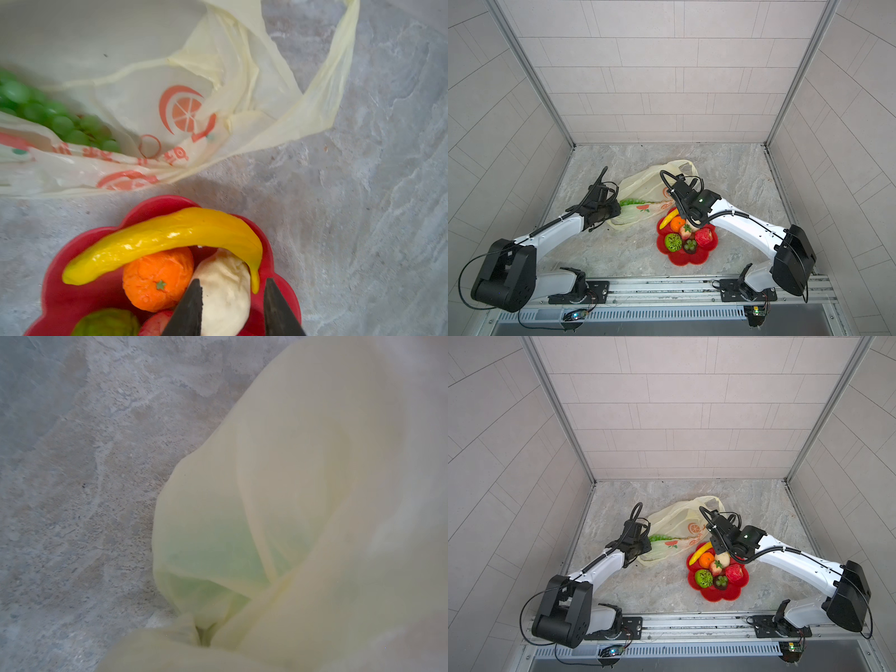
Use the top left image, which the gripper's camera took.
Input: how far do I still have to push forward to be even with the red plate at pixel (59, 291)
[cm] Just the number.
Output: 4.5
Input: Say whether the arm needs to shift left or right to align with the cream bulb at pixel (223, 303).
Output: left
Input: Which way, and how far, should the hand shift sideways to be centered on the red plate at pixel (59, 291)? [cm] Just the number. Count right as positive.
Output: -15.9
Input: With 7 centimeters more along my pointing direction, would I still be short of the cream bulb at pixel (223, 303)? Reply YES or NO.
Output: NO
